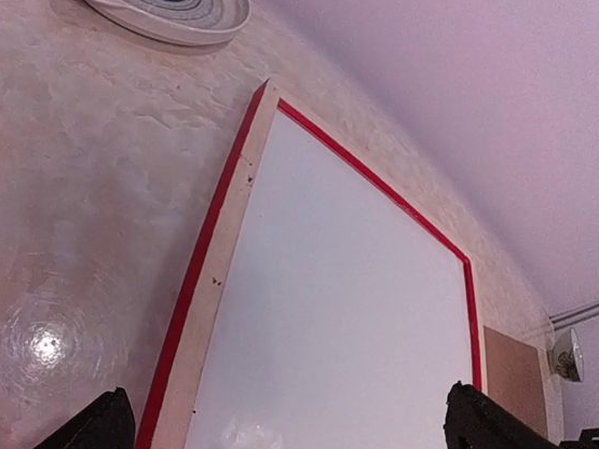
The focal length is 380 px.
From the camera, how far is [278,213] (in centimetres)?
27.0

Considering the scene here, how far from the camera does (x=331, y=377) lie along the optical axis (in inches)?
9.44

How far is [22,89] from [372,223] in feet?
0.980

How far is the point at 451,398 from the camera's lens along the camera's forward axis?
9.3cm

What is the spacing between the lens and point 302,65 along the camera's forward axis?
396mm

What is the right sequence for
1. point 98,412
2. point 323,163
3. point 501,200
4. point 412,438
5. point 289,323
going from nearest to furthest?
point 98,412 → point 289,323 → point 412,438 → point 323,163 → point 501,200

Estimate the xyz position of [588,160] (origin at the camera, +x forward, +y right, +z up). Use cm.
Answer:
(47.8, 45.9, 10.1)

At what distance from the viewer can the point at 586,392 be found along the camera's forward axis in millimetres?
654

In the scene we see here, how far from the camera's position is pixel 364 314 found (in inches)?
11.31

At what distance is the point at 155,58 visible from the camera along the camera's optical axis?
25.0cm

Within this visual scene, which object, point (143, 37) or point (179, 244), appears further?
point (143, 37)

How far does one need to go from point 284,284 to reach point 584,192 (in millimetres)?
576

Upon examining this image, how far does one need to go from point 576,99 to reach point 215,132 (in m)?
0.488

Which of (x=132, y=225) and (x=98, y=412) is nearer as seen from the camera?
(x=98, y=412)

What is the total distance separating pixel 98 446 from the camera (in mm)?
72

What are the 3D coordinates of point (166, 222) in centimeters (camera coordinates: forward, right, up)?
(20.6, -7.4, 0.1)

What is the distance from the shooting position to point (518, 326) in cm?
55.2

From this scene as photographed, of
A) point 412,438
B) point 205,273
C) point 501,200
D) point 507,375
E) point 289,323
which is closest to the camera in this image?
point 205,273

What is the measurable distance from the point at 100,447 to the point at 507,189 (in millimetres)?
633

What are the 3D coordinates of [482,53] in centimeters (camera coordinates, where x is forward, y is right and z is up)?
(41.1, 23.4, 21.5)

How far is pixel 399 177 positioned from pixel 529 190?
0.284 m

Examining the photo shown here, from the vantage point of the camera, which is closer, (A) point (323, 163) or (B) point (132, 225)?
(B) point (132, 225)

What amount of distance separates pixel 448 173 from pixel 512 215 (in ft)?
0.517
